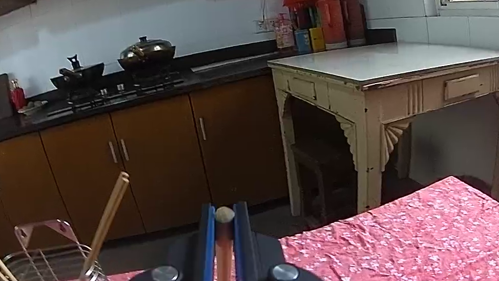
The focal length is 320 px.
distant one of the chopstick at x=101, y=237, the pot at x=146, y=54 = pot
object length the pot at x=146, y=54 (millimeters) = 292
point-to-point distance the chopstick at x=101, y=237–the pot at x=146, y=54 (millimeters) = 1343
